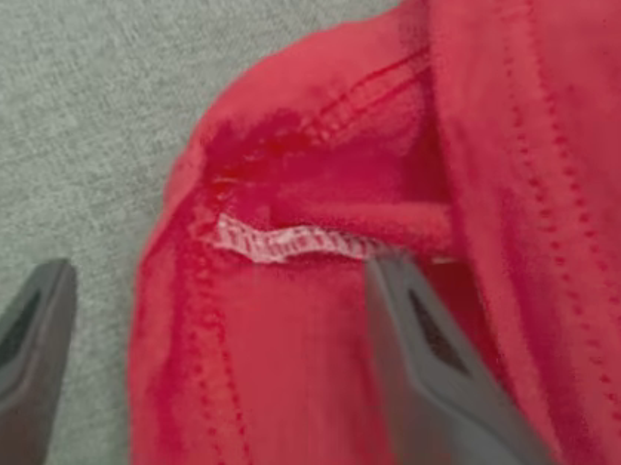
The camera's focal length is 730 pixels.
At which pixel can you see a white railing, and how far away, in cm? not in the image
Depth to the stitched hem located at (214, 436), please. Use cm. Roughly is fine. 11
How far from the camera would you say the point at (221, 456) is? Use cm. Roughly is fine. 10
